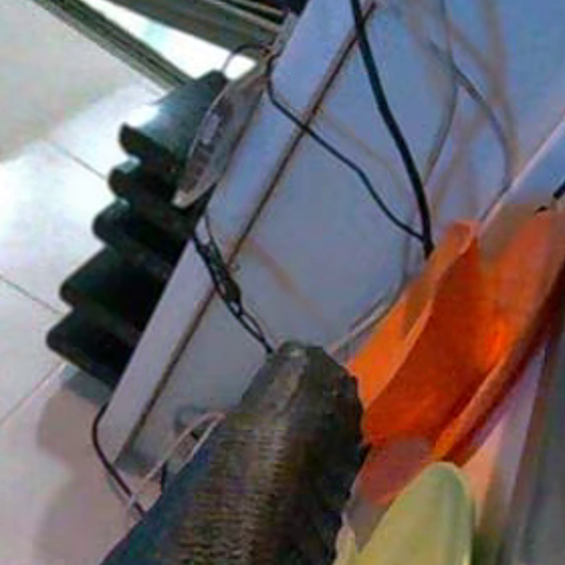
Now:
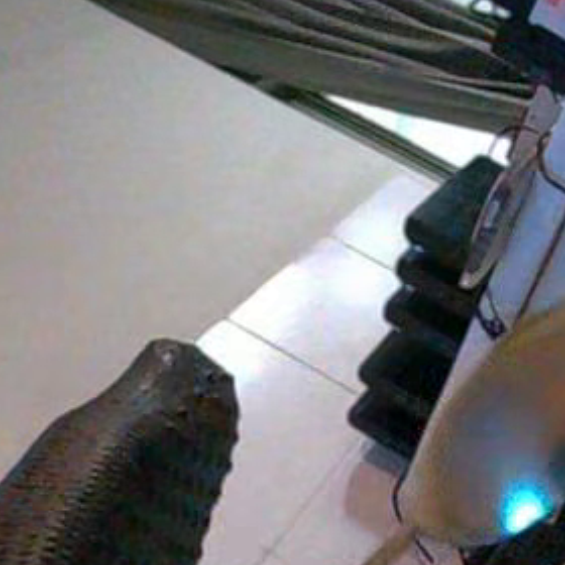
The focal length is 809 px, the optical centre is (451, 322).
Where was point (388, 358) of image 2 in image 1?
[95, 276]
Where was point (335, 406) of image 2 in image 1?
[33, 326]
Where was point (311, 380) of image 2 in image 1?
[6, 295]
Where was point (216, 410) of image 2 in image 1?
on the gripper
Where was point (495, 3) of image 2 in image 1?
out of view
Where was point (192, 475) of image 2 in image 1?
on the gripper
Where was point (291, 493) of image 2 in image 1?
out of view
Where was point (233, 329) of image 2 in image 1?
out of view
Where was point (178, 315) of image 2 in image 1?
out of view
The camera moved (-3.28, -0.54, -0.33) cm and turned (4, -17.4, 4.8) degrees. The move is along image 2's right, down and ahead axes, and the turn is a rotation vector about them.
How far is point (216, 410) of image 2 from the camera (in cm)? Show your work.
Match in image 1: it moves with the camera, so can't triangulate
Estimated depth ≈ 9.2 cm
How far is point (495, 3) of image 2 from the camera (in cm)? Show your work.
Match in image 1: out of view, so can't triangulate
Estimated depth ≈ 65.2 cm
